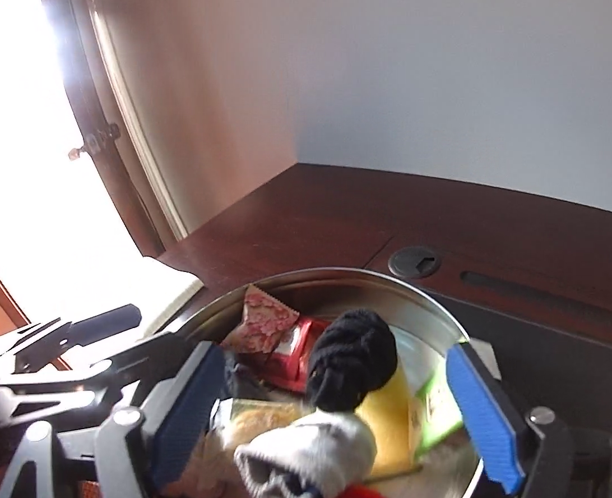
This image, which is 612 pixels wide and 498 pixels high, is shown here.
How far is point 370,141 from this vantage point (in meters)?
0.60

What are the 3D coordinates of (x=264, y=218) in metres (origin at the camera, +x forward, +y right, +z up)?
(0.562, -0.068, 0.049)

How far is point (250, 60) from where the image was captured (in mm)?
669

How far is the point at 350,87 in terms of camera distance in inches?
21.90

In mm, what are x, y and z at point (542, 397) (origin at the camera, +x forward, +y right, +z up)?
(194, 175, -111)

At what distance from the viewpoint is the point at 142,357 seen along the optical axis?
0.515 ft

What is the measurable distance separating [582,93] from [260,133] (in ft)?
2.23

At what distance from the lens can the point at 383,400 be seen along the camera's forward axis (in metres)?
0.20

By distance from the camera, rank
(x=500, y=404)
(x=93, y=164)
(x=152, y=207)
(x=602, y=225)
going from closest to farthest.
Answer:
(x=500, y=404)
(x=602, y=225)
(x=93, y=164)
(x=152, y=207)

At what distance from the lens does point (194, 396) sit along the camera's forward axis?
0.10 metres

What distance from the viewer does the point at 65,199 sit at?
72.6 centimetres

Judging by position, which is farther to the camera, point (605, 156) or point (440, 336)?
point (605, 156)

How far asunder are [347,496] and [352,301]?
167 mm

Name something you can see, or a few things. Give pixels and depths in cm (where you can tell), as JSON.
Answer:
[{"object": "white sock", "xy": [310, 453], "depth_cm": 14.3}, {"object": "round cable grommet", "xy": [413, 260]}, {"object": "pink-patterned snack packet", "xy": [262, 322]}, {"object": "round metal tin", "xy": [447, 322], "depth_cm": 22.5}]

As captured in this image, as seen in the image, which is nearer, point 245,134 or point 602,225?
point 602,225

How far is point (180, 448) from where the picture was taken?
82 mm

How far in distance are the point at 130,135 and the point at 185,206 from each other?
1.493 ft

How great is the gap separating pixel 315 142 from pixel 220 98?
323 mm
